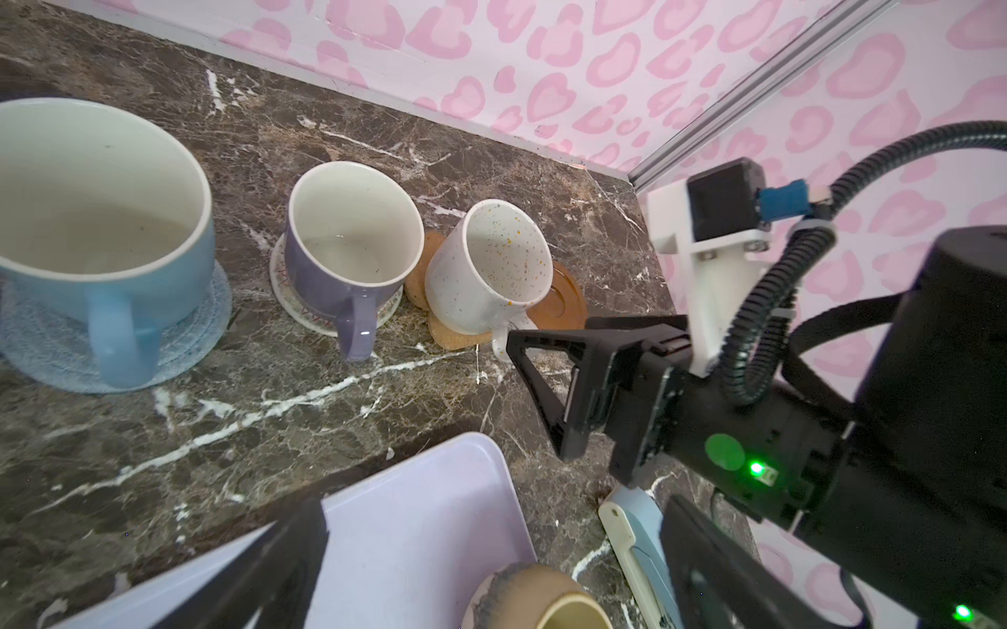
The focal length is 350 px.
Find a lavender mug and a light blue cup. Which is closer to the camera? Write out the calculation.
Lavender mug: at (368, 215), depth ≈ 28.2 cm
Light blue cup: at (127, 284), depth ≈ 15.0 cm
Compare the depths: 15.0 < 28.2
Closer: light blue cup
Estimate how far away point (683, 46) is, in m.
0.47
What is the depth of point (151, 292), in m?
0.16
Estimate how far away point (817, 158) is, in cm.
50.7
